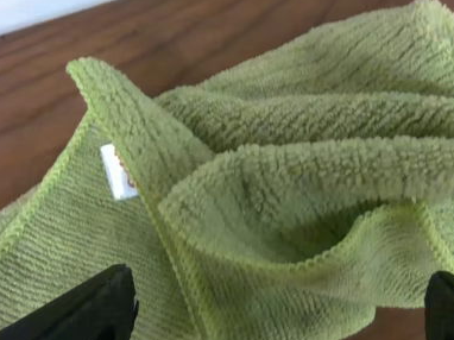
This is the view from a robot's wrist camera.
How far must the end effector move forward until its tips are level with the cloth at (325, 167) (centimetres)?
The cloth at (325, 167): 3 cm.
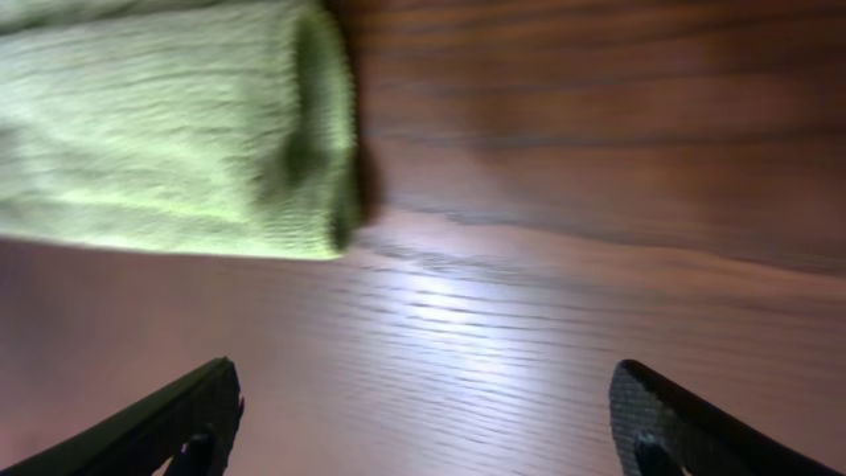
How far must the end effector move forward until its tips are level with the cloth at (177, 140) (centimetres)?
The cloth at (177, 140): 7 cm.
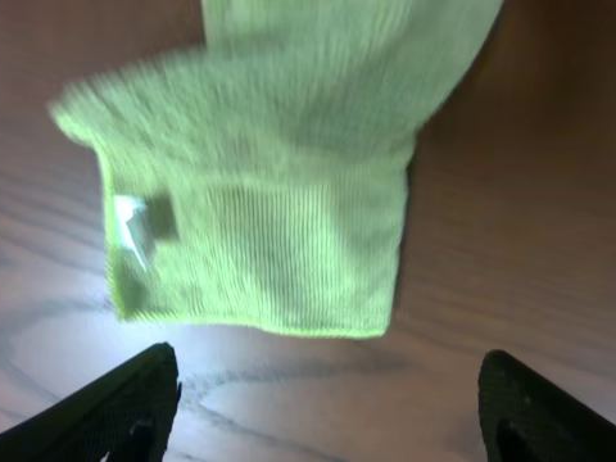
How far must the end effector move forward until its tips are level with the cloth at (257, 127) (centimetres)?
The cloth at (257, 127): 11 cm.
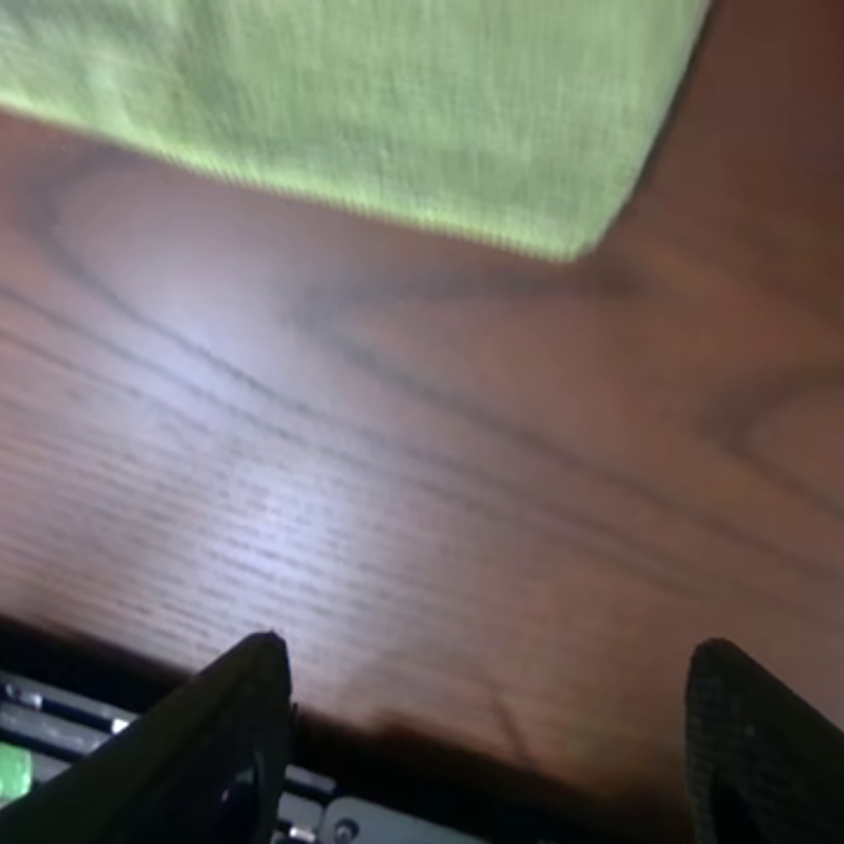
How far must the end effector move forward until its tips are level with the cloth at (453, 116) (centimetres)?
The cloth at (453, 116): 17 cm.
